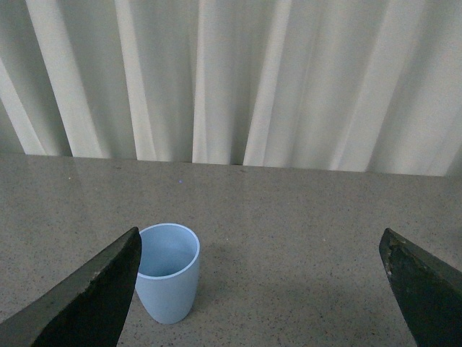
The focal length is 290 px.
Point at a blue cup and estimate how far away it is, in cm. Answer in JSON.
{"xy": [167, 278], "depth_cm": 28.1}
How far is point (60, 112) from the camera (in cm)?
62.1
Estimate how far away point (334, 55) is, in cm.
53.3
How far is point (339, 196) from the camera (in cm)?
57.8
